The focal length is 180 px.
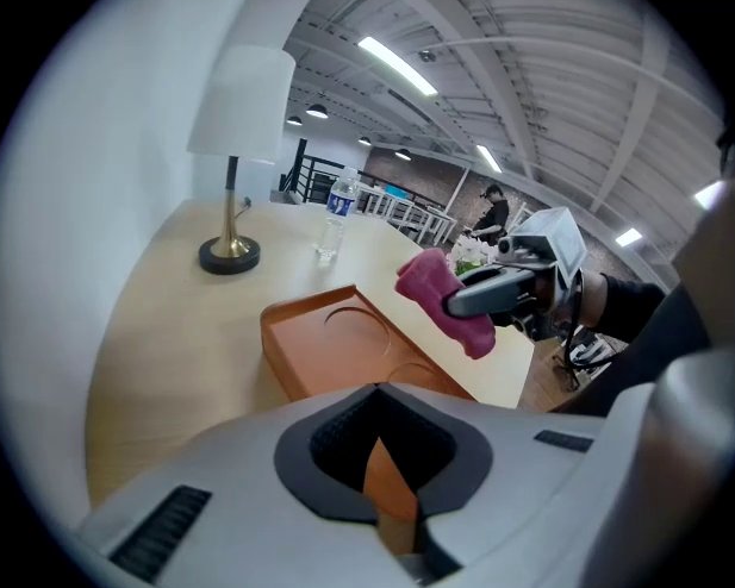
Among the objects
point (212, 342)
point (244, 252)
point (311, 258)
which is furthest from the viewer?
point (311, 258)

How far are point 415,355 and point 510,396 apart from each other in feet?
0.960

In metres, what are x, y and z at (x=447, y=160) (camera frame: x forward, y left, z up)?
(4.573, -2.472, 4.223)

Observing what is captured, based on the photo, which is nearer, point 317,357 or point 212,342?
point 317,357

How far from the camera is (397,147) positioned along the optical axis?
5.300 metres

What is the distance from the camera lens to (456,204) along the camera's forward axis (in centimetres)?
468.4

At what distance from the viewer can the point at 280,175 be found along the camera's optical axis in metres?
4.033

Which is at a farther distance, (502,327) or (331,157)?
(331,157)

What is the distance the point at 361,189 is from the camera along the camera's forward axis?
9.043ft

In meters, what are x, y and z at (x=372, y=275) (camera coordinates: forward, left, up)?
(0.479, -0.013, 0.050)

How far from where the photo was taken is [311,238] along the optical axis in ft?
1.737

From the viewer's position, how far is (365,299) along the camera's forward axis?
0.257 meters

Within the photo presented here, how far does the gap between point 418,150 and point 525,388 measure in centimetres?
694.6

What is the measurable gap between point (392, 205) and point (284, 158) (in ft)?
11.007

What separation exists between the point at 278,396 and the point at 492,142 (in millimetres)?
5139

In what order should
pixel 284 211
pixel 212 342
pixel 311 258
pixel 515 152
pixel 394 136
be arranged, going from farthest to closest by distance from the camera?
pixel 394 136, pixel 515 152, pixel 284 211, pixel 311 258, pixel 212 342

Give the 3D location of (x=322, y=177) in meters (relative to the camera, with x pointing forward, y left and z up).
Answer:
(3.444, 0.991, 2.508)

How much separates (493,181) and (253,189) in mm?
5596

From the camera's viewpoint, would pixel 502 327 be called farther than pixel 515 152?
No

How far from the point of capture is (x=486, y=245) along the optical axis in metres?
0.428

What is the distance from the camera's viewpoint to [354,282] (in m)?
0.425

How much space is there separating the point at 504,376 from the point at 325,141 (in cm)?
669.0

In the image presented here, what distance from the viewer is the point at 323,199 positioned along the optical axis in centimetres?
367.1
